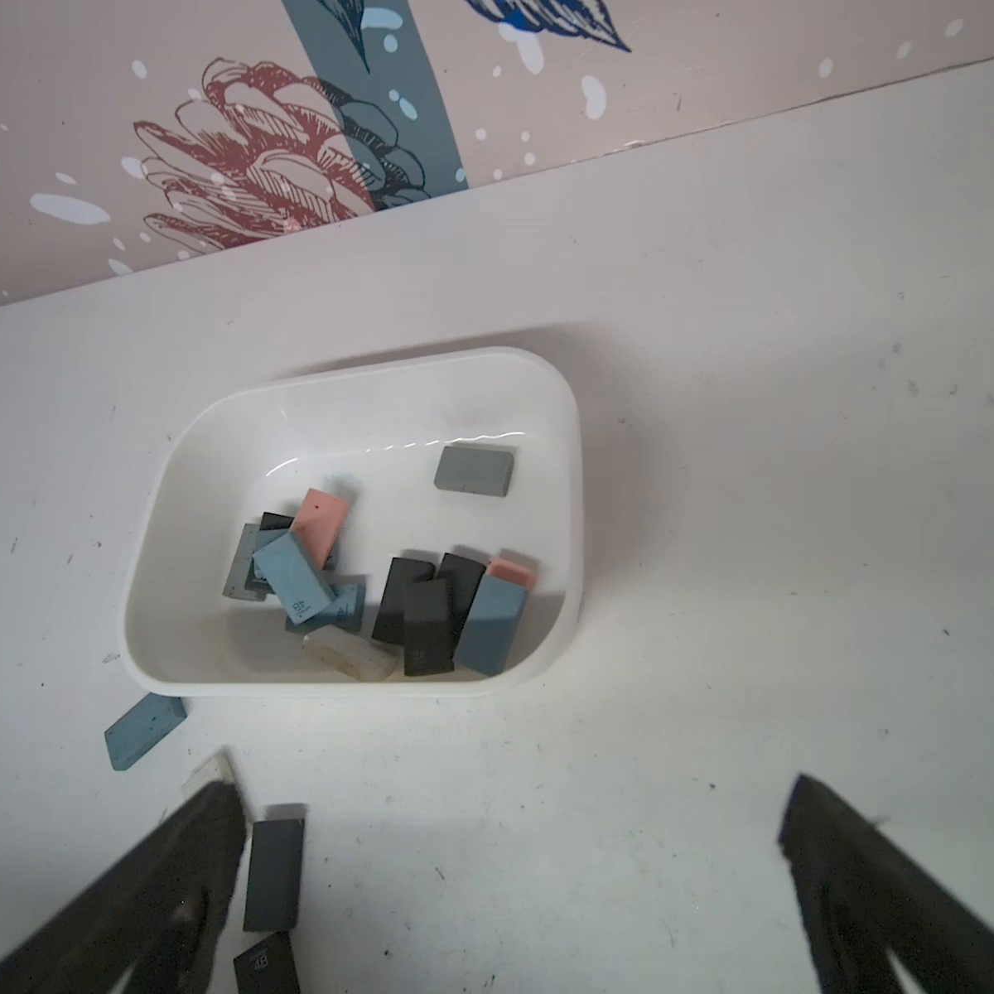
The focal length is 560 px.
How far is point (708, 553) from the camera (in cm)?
29.1
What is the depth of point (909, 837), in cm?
22.7
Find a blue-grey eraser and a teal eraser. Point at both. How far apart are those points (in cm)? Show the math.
Blue-grey eraser: at (155, 716), depth: about 33.0 cm
Teal eraser: at (282, 561), depth: about 31.1 cm
Difference in the image plane: about 12.1 cm
Depth difference = 33.0 - 31.1 = 1.9 cm
Straight-line distance = sqrt(difference in the image plane^2 + depth difference^2) = sqrt(12.1^2 + 1.9^2) = 12.2 cm
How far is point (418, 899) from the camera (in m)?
0.27
